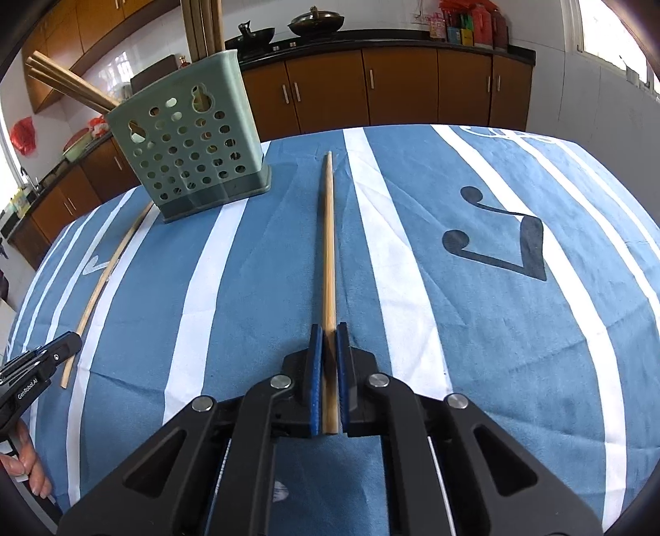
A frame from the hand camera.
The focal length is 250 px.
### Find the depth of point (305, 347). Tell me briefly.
13.1 cm.

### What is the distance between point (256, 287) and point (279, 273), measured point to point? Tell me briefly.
Roughly 1.8 cm in a straight line.

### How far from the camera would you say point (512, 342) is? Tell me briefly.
Close to 11.0 cm.

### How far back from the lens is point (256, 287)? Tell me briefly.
Somewhere near 16.2 cm.

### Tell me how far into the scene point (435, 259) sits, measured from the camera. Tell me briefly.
I'd estimate 15.6 cm.

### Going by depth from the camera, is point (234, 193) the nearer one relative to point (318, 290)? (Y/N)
N

